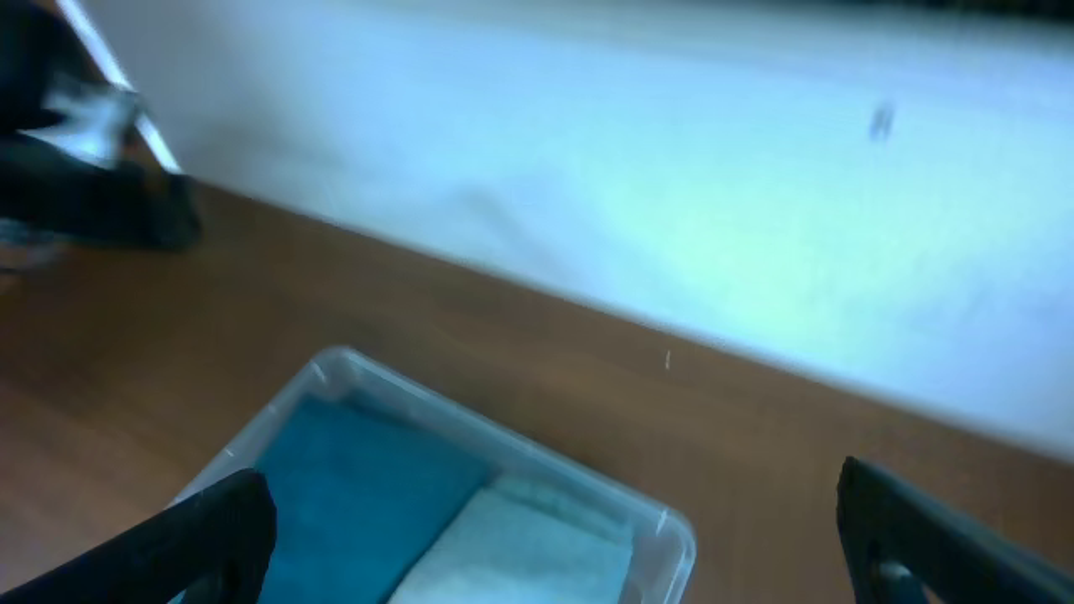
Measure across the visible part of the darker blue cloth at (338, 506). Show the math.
Actual size ~ 16.5 cm
Opposite edges: (264, 453), (413, 561)
Apparent size = sqrt((413 - 264)**2 + (561 - 453)**2) = 184 px
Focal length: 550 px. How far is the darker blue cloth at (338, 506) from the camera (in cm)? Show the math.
Depth = focal length * actual size / apparent size = 550 * 16.5 / 184 = 49.3 cm
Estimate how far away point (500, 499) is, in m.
0.464
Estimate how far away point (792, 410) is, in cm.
65.6
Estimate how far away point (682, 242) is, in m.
0.633
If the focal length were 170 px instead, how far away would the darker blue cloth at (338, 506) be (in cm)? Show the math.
Depth = focal length * actual size / apparent size = 170 * 16.5 / 184 = 15.2 cm
